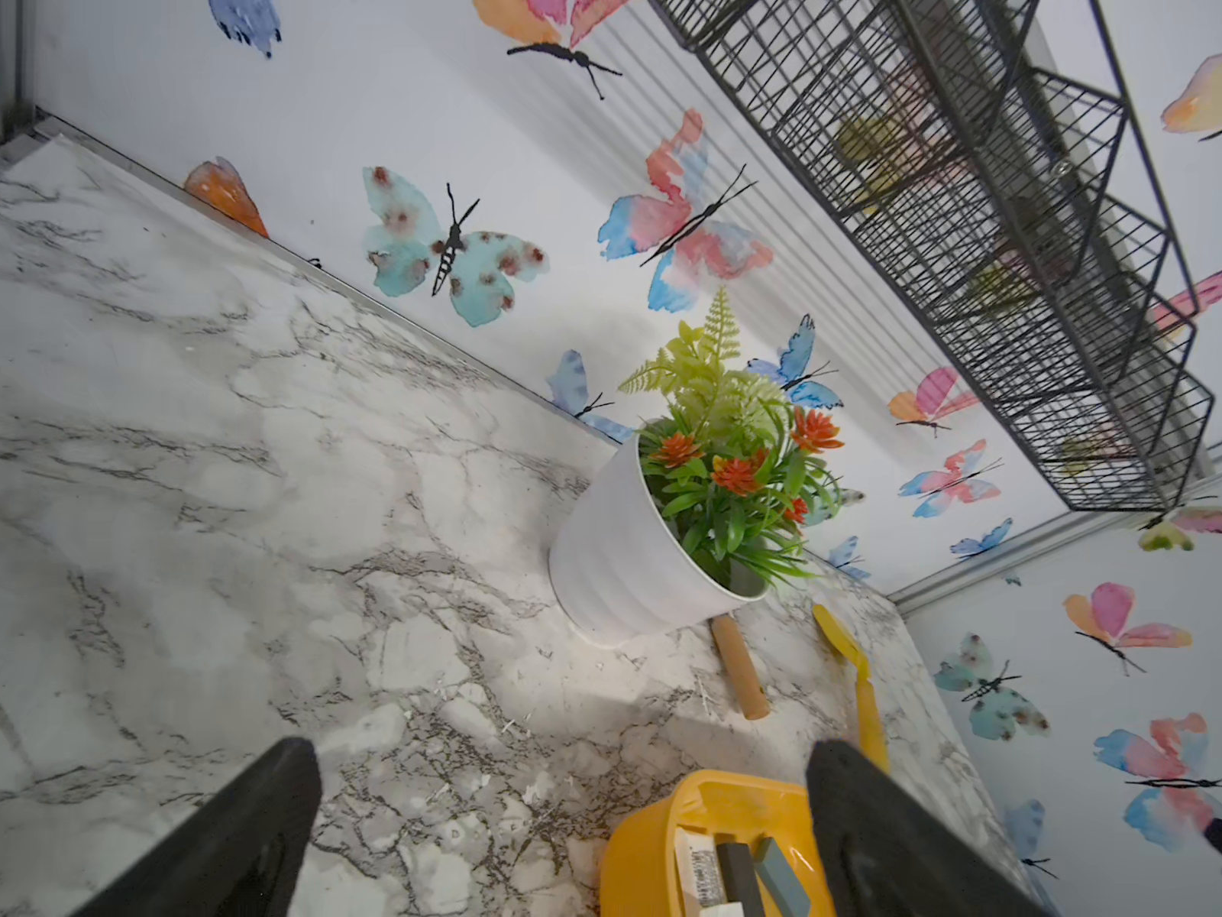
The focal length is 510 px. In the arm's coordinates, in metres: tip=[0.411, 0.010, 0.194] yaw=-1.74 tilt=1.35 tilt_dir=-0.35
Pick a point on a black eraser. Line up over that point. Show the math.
Black eraser: at (738, 867)
Where the gripper would land: (257, 907)
Error right in the picture ~ 0.273 m
Error up in the picture ~ 0.041 m
Picture right, in the arm's axes = (cos(yaw), sin(yaw)) = (cos(-1.74), sin(-1.74)) = (-0.168, -0.986)
Picture up, in the arm's axes = (-sin(yaw), cos(yaw)) = (0.986, -0.168)
Move = error right * picture right + error up * picture up = 0.273 * (-0.168, -0.986) + 0.041 * (0.986, -0.168) = (-0.005, -0.276) m
Target = tip + move = (0.411, 0.010) + (-0.005, -0.276) = (0.406, -0.266) m
Length of the move = sqrt((-0.005)**2 + (-0.276)**2) = 0.276 m
Lined up before moving (within 0.02 m)? 0.276 >= 0.02, so no
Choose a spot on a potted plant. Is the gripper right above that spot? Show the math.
Potted plant: at (677, 539)
Where the gripper would land: (257, 907)
Error right in the picture ~ 0.145 m
Error up in the picture ~ 0.166 m
Picture right, in the arm's axes = (cos(yaw), sin(yaw)) = (cos(-1.74), sin(-1.74)) = (-0.168, -0.986)
Picture up, in the arm's axes = (-sin(yaw), cos(yaw)) = (0.986, -0.168)
Move = error right * picture right + error up * picture up = 0.145 * (-0.168, -0.986) + 0.166 * (0.986, -0.168) = (0.139, -0.171) m
Target = tip + move = (0.411, 0.010) + (0.139, -0.171) = (0.550, -0.161) m
Length of the move = sqrt(0.139**2 + (-0.171)**2) = 0.220 m
Lined up (within 0.02 m)? 0.220 >= 0.02, so no
